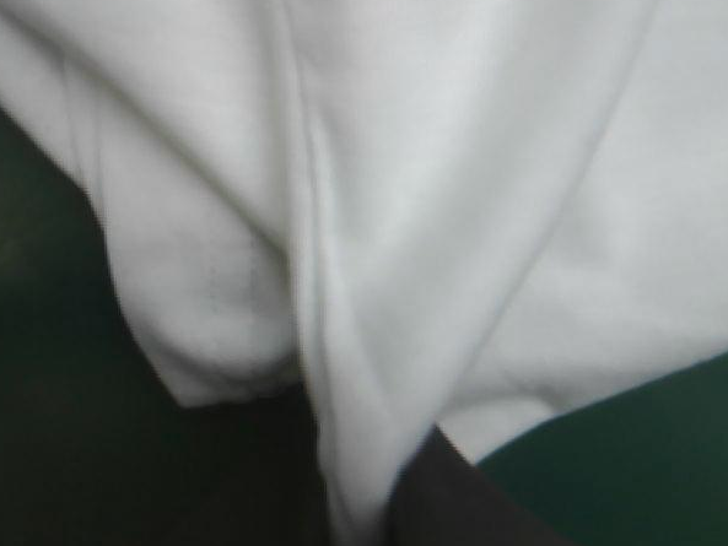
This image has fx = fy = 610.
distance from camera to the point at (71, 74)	8.4cm
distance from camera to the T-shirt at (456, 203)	9.5cm
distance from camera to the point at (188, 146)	8.6cm
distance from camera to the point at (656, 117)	10.3cm
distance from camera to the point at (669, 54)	10.0cm
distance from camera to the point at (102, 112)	8.5cm
